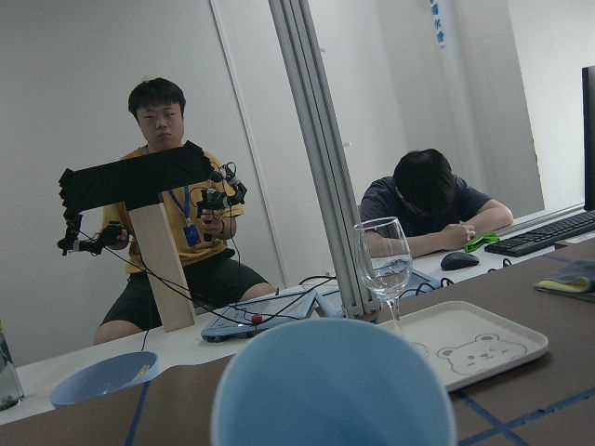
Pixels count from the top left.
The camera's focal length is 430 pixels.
How do the spot at (16, 389) and the spot at (506, 227) compare, which is closer to the camera?
Answer:
the spot at (16, 389)
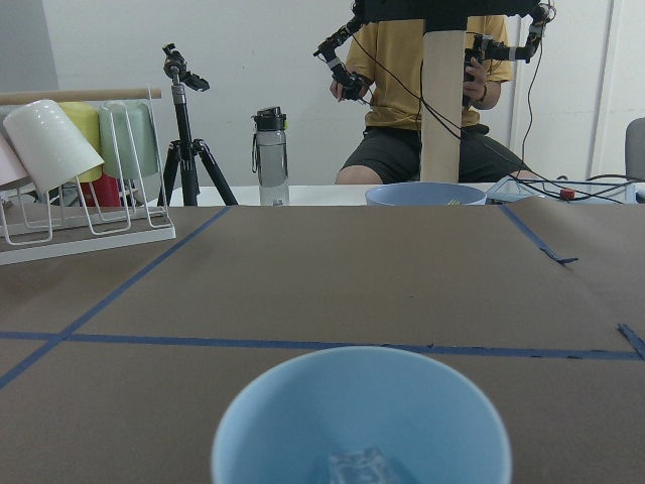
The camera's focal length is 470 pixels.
How do the spot at (572, 274) and the spot at (44, 416) compare, which is closer to the camera?
Answer:
the spot at (44, 416)
